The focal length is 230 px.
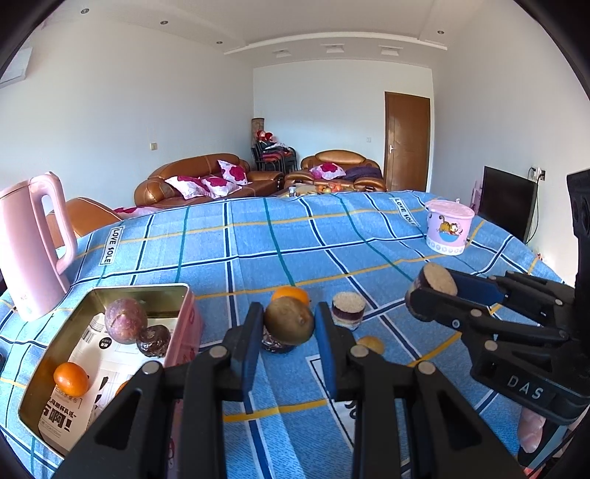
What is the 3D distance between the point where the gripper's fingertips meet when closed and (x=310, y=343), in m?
0.088

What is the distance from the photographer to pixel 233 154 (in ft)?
11.091

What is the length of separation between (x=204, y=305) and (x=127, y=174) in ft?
8.222

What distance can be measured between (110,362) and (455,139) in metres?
4.035

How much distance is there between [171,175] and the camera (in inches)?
86.98

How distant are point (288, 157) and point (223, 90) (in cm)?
171.6

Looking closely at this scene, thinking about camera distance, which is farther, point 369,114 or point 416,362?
point 369,114

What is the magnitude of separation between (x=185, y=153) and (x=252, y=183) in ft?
3.474

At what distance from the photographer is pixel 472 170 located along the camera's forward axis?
7.118ft

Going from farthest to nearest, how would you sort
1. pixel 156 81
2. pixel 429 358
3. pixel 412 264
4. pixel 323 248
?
pixel 156 81
pixel 323 248
pixel 412 264
pixel 429 358

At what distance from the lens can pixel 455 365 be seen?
0.149m

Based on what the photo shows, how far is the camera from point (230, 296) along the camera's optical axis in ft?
0.847

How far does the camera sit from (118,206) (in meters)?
1.860

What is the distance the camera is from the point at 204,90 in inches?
103.32

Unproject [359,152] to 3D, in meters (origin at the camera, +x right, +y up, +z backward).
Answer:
(1.303, 1.832, -3.728)

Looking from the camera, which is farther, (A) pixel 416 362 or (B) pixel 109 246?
(B) pixel 109 246

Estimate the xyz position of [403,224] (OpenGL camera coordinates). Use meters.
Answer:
(0.240, 0.057, -0.427)

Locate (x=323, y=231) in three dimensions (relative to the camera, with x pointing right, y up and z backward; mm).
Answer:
(62, 36, -398)

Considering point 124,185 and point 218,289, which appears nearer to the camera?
point 218,289

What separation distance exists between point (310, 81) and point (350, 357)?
468.8 cm

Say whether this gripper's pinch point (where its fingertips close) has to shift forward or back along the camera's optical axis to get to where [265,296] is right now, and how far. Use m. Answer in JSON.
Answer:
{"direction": "forward", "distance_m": 0.131}

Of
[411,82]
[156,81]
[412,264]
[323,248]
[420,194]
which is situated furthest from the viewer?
[411,82]

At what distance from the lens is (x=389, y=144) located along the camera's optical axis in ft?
11.529

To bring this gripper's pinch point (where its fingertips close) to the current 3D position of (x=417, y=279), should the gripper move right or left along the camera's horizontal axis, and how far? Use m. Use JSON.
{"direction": "right", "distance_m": 0.085}

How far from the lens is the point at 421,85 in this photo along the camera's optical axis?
2.758m

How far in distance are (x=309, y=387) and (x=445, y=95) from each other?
4.382m

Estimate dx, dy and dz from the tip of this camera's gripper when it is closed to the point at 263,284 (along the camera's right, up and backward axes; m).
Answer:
(-0.032, -0.006, -0.153)
